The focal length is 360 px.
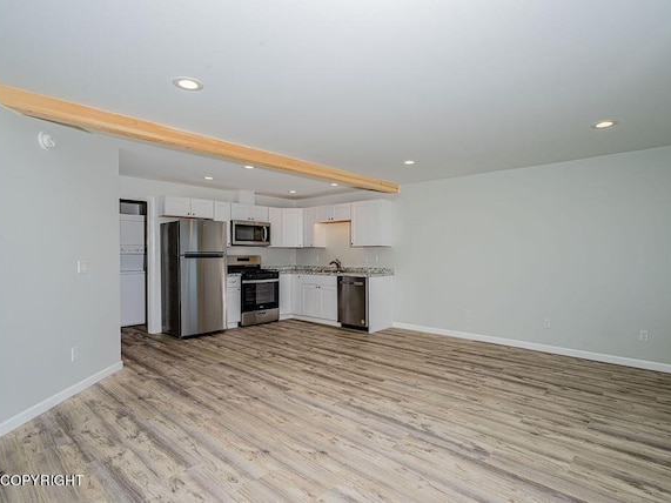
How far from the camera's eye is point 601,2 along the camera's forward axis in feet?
5.58

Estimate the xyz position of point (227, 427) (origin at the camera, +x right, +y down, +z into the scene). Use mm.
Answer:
(-816, 1322, 2702)

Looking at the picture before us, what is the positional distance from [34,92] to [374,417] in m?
3.52

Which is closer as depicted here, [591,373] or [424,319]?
[591,373]

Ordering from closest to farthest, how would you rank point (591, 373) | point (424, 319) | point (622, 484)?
point (622, 484)
point (591, 373)
point (424, 319)

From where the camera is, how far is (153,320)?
18.7 feet

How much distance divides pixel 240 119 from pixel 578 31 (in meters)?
2.38

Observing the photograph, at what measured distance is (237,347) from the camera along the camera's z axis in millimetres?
4975

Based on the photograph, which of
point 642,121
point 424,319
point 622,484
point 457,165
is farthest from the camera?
point 424,319

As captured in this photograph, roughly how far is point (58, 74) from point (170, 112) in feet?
2.56

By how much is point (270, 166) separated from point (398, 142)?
149 centimetres

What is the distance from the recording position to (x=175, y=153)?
413 cm

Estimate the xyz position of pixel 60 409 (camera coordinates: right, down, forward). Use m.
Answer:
(-2.29, 1.31, 2.95)

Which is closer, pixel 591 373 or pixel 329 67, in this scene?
pixel 329 67

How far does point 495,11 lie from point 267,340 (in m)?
4.75

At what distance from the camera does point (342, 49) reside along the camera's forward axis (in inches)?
80.2

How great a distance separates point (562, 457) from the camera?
7.74 ft

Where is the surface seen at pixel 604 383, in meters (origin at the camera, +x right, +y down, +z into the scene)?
(2.69, 1.33, 3.71)

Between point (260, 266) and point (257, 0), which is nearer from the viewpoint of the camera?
point (257, 0)

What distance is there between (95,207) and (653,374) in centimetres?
610

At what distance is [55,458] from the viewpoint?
226 centimetres

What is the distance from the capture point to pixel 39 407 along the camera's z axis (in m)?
2.84

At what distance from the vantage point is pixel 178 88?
2.49 metres
